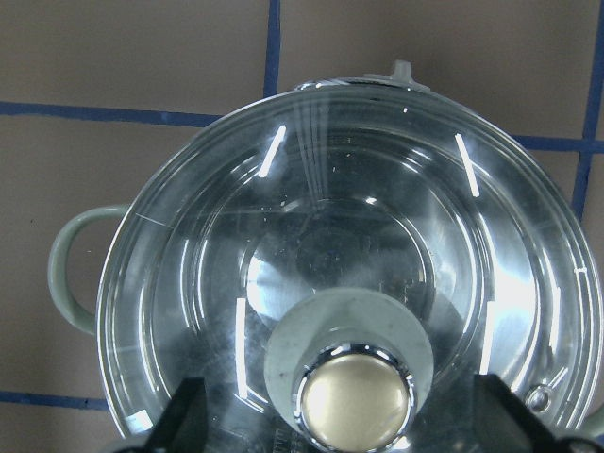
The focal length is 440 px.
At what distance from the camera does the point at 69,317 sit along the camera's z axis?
0.225m

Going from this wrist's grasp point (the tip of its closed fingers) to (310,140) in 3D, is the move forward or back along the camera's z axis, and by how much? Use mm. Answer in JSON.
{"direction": "forward", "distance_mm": 48}

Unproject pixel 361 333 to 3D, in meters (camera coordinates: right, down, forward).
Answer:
(0.021, 0.039, 0.162)

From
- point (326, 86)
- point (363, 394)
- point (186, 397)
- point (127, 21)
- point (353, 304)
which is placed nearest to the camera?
point (186, 397)

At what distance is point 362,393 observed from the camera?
0.499ft

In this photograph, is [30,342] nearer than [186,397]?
No

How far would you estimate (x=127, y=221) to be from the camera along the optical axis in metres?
0.203

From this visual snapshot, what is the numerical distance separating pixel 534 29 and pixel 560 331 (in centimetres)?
22.8

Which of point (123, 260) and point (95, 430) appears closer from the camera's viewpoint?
point (123, 260)

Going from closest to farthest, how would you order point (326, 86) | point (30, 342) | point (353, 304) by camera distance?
point (353, 304) → point (326, 86) → point (30, 342)

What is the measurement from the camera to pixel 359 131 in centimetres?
20.6

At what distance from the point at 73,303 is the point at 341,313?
0.147 m

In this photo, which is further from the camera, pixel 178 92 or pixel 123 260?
pixel 178 92

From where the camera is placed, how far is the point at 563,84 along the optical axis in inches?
12.77

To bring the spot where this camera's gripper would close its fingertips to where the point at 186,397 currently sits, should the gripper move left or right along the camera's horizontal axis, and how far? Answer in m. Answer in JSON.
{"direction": "left", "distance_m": 0.047}

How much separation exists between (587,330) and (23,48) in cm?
41.1

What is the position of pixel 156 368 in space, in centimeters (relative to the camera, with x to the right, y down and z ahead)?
(-7.4, 7.1, 22.1)

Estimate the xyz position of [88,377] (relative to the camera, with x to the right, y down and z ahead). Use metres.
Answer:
(-0.180, 0.126, 0.365)

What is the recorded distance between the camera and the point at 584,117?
327 mm

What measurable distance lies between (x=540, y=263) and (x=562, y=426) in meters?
0.080

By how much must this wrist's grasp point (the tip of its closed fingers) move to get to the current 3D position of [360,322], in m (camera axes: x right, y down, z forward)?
(0.010, -0.021, 0.009)

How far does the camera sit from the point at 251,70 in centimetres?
32.8

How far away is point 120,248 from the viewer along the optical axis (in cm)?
20.6

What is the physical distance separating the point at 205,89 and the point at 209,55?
0.025m

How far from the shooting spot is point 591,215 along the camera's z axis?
1.110 feet

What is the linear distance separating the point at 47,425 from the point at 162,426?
0.335 meters

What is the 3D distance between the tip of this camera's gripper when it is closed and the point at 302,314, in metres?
0.029
